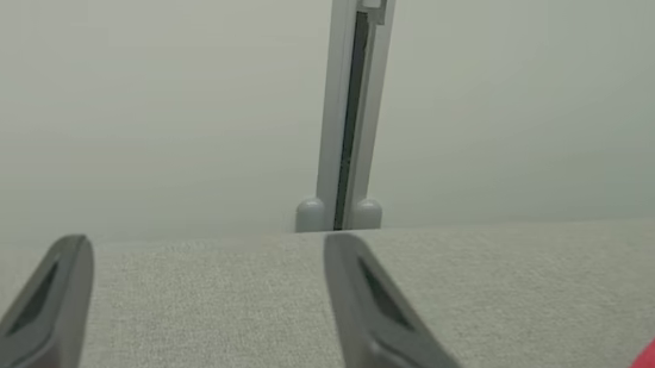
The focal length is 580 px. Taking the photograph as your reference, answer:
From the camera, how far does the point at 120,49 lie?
658mm

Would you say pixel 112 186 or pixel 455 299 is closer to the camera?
pixel 455 299

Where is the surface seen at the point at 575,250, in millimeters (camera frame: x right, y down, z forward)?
(183, 51, 471)

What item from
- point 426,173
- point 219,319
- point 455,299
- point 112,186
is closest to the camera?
point 219,319

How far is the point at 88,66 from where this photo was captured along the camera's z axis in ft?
2.153

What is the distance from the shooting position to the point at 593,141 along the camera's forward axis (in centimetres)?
85.9

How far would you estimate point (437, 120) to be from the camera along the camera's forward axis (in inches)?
31.38

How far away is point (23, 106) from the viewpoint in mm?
653

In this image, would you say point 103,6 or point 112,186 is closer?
point 103,6

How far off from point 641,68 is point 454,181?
10.61 inches

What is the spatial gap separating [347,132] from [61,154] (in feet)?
1.223

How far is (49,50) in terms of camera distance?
0.637m

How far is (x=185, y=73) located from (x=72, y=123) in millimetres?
153

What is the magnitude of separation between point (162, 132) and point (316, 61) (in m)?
0.209

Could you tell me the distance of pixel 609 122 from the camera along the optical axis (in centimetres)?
85.1

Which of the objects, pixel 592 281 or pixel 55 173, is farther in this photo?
pixel 55 173

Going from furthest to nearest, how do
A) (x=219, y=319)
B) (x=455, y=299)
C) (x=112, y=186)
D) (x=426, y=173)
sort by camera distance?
(x=426, y=173) > (x=112, y=186) > (x=455, y=299) > (x=219, y=319)

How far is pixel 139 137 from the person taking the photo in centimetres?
70.9

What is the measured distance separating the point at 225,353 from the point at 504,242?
0.259 metres

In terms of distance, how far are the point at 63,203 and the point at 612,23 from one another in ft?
2.381

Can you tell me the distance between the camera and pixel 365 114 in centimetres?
77.4

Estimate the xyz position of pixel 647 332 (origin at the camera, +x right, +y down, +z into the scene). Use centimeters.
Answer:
(18.4, 8.7, 36.7)

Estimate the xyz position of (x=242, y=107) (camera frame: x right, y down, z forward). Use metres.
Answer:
(-0.107, -0.096, 0.729)
